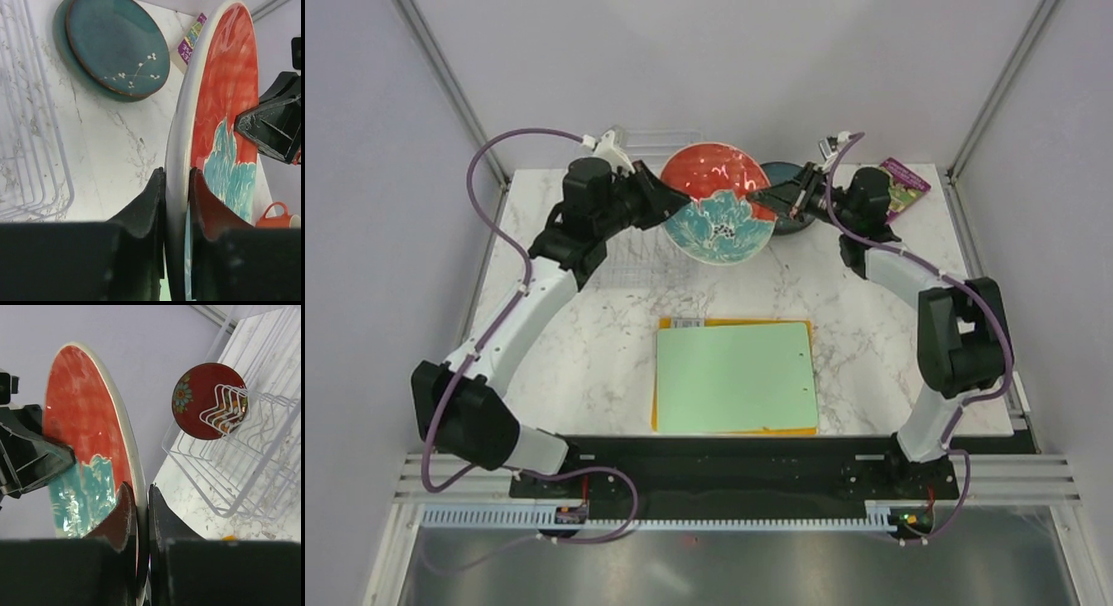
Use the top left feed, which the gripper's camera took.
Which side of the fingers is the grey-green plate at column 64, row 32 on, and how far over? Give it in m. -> left by 0.190 m
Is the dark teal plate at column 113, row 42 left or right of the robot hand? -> left
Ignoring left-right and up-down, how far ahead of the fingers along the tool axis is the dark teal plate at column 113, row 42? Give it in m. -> 0.383 m
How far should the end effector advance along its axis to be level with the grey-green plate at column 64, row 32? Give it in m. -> 0.329 m
